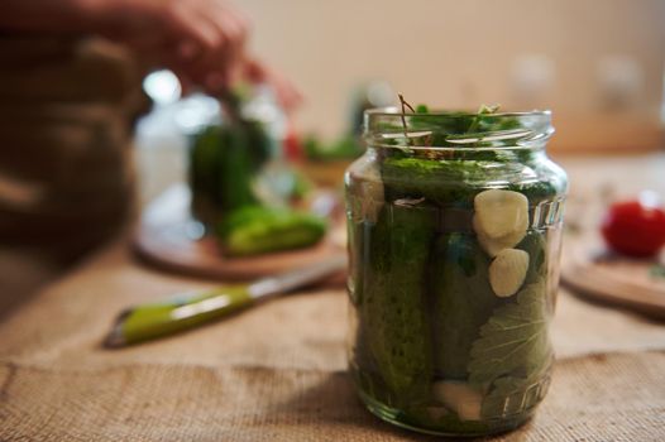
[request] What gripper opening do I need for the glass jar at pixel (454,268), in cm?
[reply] 9 cm
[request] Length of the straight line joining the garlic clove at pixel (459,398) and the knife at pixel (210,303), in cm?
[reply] 21 cm
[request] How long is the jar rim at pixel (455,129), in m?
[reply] 0.08 m
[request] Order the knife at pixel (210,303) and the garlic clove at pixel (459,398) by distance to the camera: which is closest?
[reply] the garlic clove
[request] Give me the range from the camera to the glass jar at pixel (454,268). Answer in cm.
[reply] 38 cm
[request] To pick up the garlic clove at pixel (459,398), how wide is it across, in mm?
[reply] 13 mm
